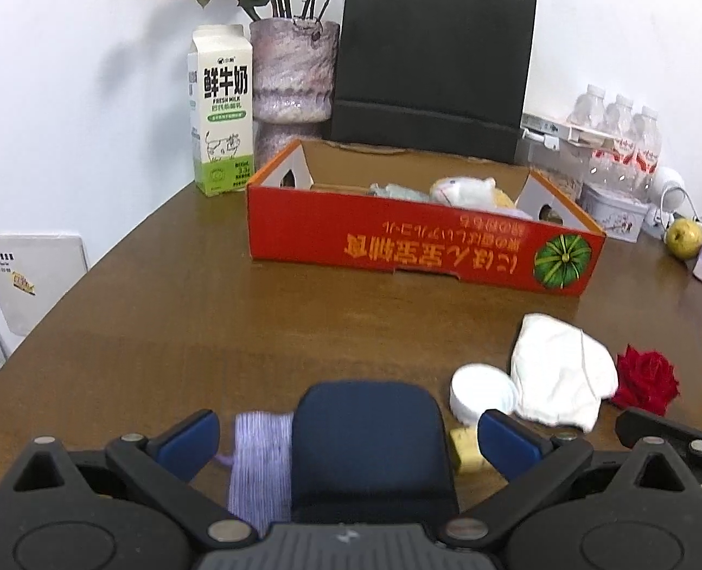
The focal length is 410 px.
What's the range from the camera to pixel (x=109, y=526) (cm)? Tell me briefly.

Maybe 5.0 centimeters.

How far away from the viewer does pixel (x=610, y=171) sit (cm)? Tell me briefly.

Estimated at 55.1 centimeters.

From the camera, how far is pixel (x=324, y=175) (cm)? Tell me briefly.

I'd say 53.0 centimeters.

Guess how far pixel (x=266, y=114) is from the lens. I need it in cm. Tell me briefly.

Around 48.6 centimeters.

